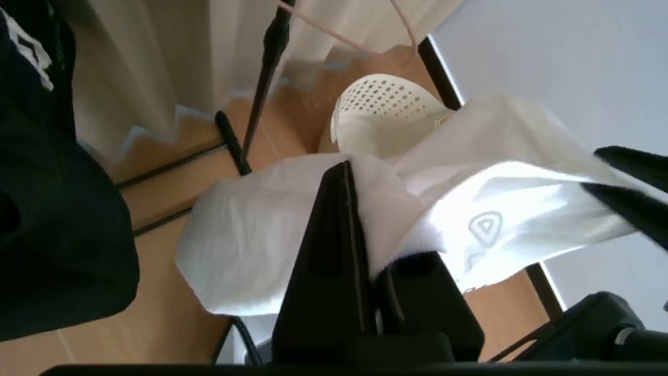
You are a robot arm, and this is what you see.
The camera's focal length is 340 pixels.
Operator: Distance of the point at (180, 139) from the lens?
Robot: about 1.206 metres
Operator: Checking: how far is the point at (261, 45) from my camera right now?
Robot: about 1.000 metres
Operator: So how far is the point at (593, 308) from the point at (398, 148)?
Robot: about 0.961 metres
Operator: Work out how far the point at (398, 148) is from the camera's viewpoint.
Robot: about 1.355 metres
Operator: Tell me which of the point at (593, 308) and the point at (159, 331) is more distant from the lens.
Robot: the point at (159, 331)
